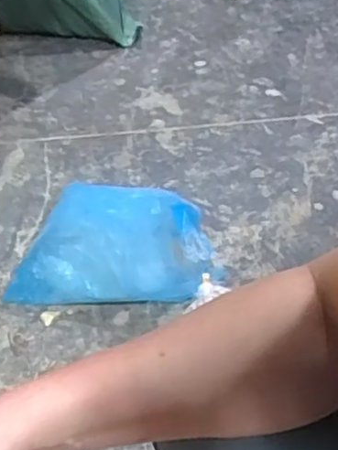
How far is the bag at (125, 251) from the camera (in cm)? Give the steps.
Opposite edges: (11, 275), (221, 270)
Actual span: about 28.8 cm
Apparent span = sqrt((221 - 11)^2 + (275 - 270)^2) = 210 px
Focal length: about 620 px
Depth = focal length * actual span / apparent span = 620 * 28.8 / 210 = 85.0 cm
